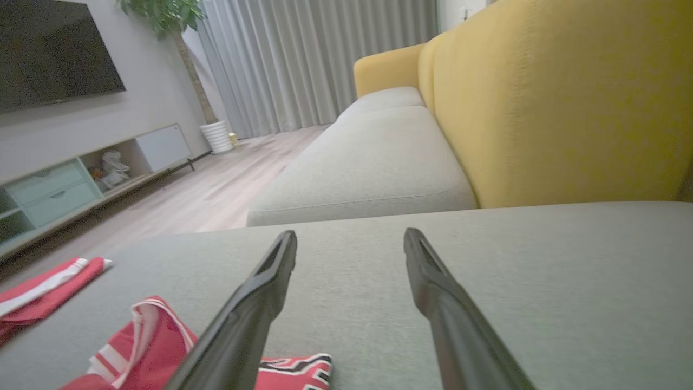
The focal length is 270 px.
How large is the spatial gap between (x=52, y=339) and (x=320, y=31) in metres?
3.863

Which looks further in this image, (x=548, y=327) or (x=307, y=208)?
(x=307, y=208)

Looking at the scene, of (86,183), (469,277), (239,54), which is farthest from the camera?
(239,54)

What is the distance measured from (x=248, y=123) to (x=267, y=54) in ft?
3.324

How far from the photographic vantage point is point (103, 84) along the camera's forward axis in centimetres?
222.0

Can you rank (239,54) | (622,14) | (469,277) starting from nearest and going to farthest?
(469,277)
(622,14)
(239,54)

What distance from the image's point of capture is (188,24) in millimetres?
2784

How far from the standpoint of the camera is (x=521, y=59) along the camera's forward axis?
393 millimetres

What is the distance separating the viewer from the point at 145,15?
8.734 feet

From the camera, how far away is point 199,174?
2613mm

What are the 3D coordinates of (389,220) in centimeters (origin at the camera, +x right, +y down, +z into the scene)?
(6.7, 0.6, 42.0)

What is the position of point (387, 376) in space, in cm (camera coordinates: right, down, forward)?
(3.1, 12.2, 20.1)

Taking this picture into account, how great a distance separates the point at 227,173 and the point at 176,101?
1.429 metres

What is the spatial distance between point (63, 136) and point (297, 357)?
2.900 metres

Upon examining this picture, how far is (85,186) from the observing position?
6.004 feet

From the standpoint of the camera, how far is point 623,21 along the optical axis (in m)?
0.327

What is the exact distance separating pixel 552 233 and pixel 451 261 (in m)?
0.133

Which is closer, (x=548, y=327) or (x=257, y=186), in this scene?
(x=548, y=327)

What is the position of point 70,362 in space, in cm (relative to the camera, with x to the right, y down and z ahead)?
(-31.0, 16.4, 28.0)

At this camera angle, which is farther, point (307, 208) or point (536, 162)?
point (307, 208)

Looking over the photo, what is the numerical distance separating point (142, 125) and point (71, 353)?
3.126 meters

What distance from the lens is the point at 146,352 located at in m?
0.212

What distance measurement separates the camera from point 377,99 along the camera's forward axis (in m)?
1.983
